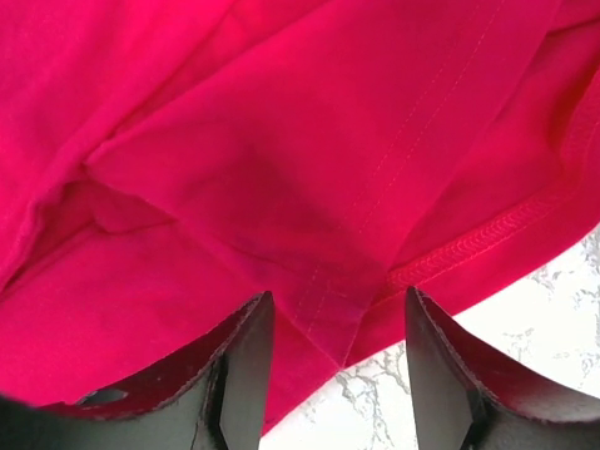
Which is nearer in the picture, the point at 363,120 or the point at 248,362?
the point at 248,362

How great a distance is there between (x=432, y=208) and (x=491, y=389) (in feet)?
0.308

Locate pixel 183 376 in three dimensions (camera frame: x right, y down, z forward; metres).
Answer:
(-0.020, 0.026, 0.085)

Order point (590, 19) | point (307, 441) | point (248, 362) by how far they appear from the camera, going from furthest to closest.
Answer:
point (307, 441) > point (590, 19) > point (248, 362)

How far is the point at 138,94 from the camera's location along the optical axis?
0.157m

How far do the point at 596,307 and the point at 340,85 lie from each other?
4.94 inches

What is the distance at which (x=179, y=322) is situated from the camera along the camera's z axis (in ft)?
0.560

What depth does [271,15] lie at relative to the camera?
0.155 meters

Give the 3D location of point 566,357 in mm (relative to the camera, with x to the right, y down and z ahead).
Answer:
(101, 50, 176)

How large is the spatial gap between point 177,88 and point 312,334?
0.088 meters

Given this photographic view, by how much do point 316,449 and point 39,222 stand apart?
0.410 feet

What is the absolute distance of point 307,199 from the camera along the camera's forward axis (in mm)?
155

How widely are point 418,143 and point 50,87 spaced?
0.117m

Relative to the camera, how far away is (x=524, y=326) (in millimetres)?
175

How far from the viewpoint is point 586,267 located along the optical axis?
17.2 cm

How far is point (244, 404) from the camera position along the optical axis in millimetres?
104

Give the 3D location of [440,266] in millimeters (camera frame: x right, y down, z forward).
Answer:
(47, 14, 161)

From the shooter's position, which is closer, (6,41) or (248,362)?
(248,362)

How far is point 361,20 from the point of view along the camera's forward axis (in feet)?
0.484

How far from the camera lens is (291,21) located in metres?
0.155

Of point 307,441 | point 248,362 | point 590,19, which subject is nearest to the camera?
point 248,362

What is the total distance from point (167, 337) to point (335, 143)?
8.7 centimetres

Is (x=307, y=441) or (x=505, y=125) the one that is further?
(x=307, y=441)
